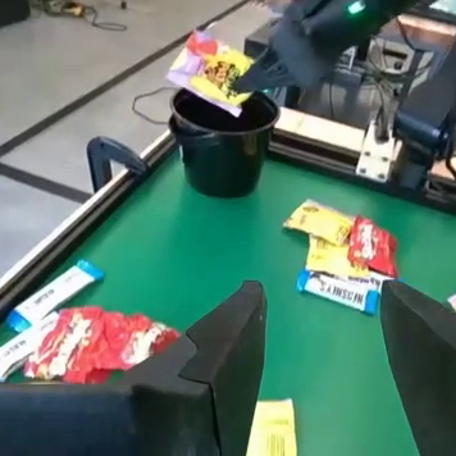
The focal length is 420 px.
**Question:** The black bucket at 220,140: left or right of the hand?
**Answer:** Left

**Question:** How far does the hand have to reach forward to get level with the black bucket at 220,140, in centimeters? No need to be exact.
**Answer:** Approximately 42 cm

